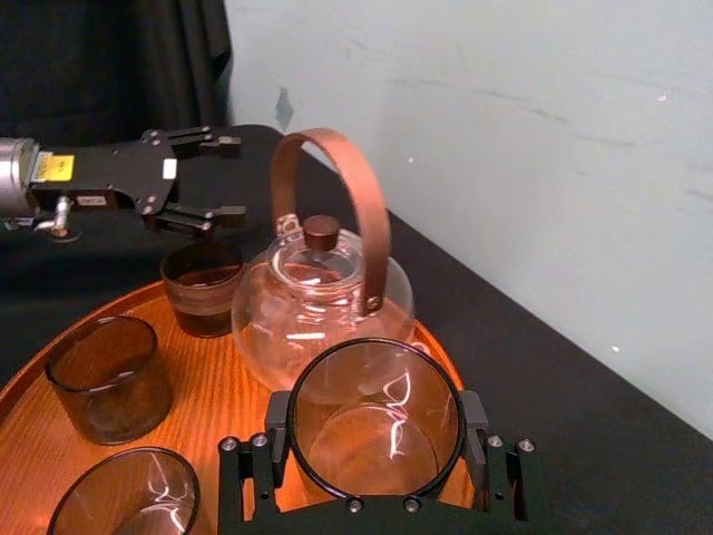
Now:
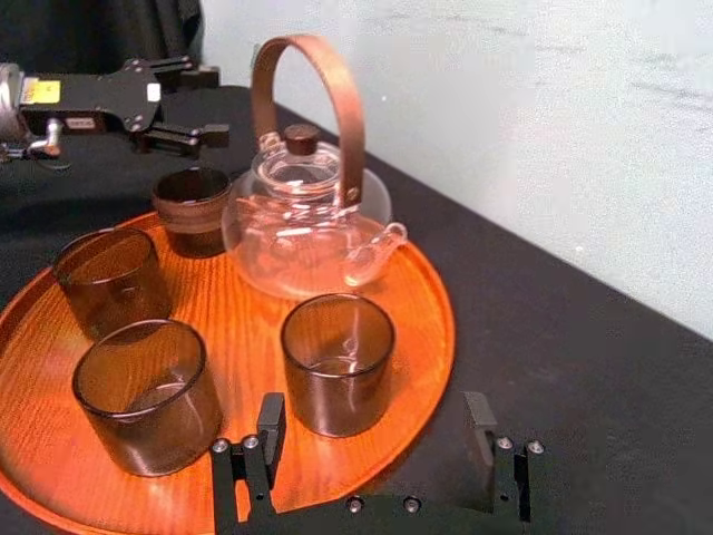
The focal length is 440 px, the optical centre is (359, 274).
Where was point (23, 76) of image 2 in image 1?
[38, 150]
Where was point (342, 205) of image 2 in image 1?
[361, 312]
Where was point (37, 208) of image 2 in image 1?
[47, 265]
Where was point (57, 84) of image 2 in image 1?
[70, 159]
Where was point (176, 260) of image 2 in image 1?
[182, 338]
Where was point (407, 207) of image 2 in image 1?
[428, 284]
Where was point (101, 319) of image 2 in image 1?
[95, 423]
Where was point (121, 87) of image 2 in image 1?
[137, 163]
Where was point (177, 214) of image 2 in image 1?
[185, 296]
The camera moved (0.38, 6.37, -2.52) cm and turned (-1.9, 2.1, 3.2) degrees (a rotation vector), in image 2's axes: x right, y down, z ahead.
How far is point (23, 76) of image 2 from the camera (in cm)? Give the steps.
In image 1: (38, 150)
Lens distortion: small
Corrected for the turn = (38, 150) rotated by (1.9, -2.1, -3.2) degrees = (2, 150)
Parallax in y = 150 - 76 = 74 px
Pixels from centre = 150 - 274 = -124 px
Depth = (focal length · move down - pixels from centre · move ahead) / parallax = (440 · 6.37 - (-124) · (-2.52)) / 74 = (2802.8 - 312.48) / 74 = 2490.32 / 74 = 33.7 cm
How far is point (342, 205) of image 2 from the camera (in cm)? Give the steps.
In image 1: (361, 312)
Lens distortion: small
Corrected for the turn = (361, 312) rotated by (1.9, -2.1, -3.2) degrees = (347, 298)
Parallax in y = 298 - 205 = 93 px
Pixels from centre = 298 - 274 = 24 px
Depth = (focal length · move down - pixels from centre · move ahead) / parallax = (440 · 6.37 - 24 · (-2.52)) / 93 = (2802.8 - (-60.48)) / 93 = 2863.28 / 93 = 30.8 cm
